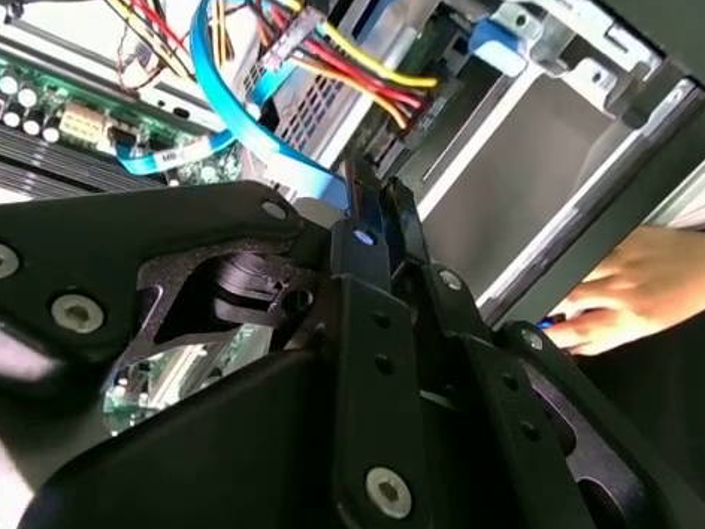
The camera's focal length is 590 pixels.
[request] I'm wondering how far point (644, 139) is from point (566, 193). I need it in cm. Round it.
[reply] Roughly 3 cm in a straight line.
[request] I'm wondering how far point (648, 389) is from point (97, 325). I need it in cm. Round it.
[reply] Roughly 80 cm in a straight line.
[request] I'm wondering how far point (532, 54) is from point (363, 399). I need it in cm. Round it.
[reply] Roughly 14 cm in a straight line.
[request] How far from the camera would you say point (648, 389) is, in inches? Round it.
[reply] Estimated at 30 in.
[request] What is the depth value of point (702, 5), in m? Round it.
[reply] Maybe 0.16 m.
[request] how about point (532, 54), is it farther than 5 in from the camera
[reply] yes
